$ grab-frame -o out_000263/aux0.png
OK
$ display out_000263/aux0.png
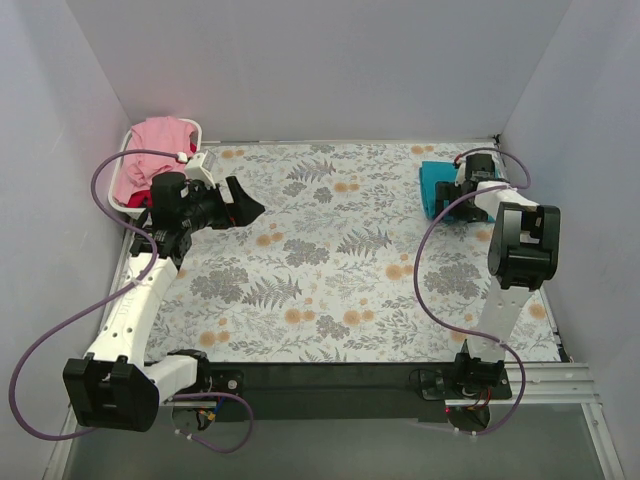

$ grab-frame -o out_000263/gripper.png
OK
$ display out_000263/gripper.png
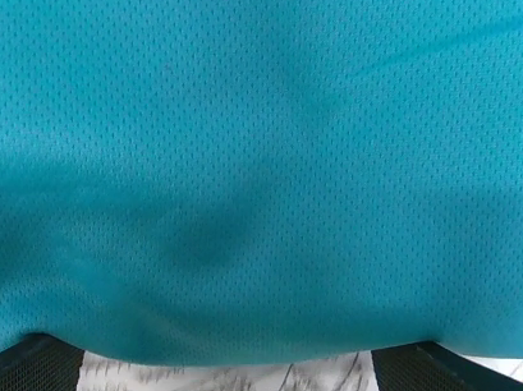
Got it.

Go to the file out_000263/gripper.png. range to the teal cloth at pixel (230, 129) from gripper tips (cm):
6.1
